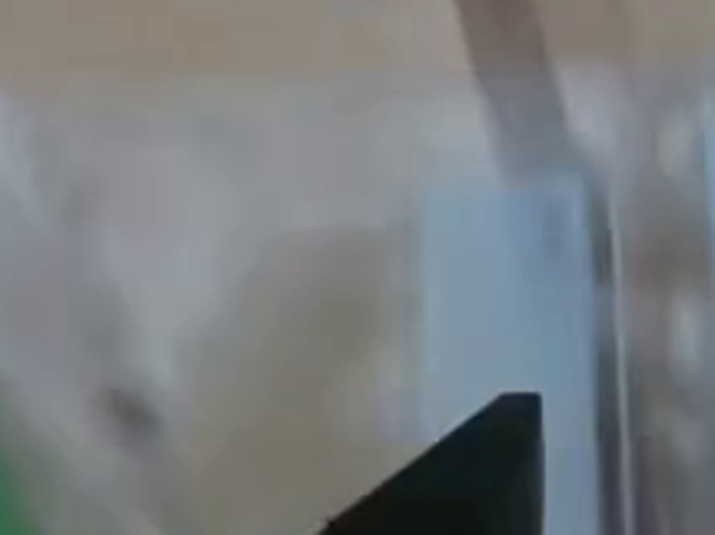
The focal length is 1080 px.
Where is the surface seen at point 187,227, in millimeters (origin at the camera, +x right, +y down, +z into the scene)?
(-20, -5, 141)

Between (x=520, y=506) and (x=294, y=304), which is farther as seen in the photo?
(x=294, y=304)

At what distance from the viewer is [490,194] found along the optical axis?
131 millimetres

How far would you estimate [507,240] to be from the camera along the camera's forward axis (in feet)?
0.43

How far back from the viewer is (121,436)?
0.14 meters

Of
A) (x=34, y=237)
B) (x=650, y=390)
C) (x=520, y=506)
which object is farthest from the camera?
(x=34, y=237)

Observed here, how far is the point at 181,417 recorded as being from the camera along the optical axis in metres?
0.14

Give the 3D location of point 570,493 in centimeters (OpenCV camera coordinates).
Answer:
(2.5, 2.7, 12.5)

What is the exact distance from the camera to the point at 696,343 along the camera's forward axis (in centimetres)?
12.3

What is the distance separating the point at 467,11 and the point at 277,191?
3.2 centimetres

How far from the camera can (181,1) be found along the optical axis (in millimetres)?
144

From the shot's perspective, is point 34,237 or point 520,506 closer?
point 520,506

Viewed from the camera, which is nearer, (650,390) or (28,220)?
(650,390)

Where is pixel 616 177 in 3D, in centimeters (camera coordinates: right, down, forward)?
(3.1, -1.1, 12.7)

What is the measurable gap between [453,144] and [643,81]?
0.080ft

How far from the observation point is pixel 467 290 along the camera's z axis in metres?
0.13

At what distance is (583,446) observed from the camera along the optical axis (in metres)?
0.13

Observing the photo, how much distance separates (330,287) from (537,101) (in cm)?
3.4

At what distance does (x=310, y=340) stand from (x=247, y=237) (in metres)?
0.01

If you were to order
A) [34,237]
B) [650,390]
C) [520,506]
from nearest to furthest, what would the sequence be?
[520,506] < [650,390] < [34,237]

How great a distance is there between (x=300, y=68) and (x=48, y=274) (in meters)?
0.04

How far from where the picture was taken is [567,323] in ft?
0.42
